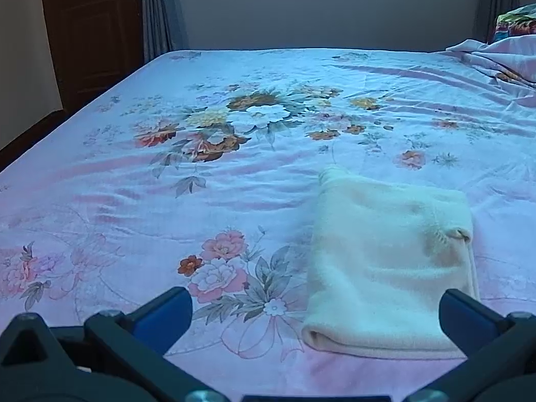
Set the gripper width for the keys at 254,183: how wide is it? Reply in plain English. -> I don't see any keys in this image.
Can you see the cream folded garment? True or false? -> true
